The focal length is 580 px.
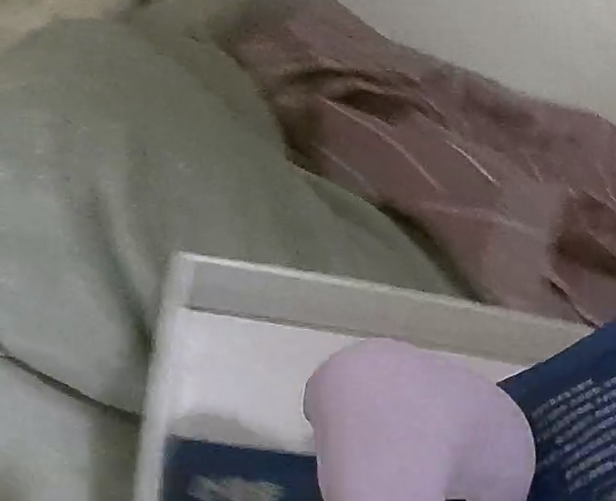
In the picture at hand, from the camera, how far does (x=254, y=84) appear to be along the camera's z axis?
0.52 m

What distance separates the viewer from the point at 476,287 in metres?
0.28

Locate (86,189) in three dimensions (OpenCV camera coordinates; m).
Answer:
(-0.103, -0.031, 0.255)

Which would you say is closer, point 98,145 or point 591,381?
point 591,381

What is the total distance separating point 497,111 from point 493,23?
277 millimetres

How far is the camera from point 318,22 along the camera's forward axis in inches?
25.25

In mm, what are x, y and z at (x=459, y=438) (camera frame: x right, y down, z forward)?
(32, 40, 116)

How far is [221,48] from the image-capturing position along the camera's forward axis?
58.0 centimetres

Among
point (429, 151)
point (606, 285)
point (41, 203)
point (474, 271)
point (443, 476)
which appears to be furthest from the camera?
point (429, 151)

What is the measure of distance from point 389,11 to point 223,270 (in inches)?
35.25

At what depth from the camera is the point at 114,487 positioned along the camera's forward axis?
0.24m

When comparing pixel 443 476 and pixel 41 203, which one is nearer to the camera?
pixel 443 476

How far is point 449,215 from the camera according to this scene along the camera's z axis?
0.997ft

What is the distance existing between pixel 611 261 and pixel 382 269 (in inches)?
7.22

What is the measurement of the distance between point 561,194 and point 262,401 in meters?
0.19

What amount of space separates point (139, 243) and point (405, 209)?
149 mm

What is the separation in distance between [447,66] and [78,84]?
0.71 m

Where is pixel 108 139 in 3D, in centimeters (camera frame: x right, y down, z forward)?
(-9.5, -5.5, 26.2)

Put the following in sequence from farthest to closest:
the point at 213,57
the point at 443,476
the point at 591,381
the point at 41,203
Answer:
the point at 213,57 > the point at 41,203 > the point at 591,381 > the point at 443,476

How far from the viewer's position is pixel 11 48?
11.85 inches

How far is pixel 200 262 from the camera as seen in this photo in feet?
0.73

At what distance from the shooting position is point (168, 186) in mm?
265

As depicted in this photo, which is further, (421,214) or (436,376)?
(421,214)
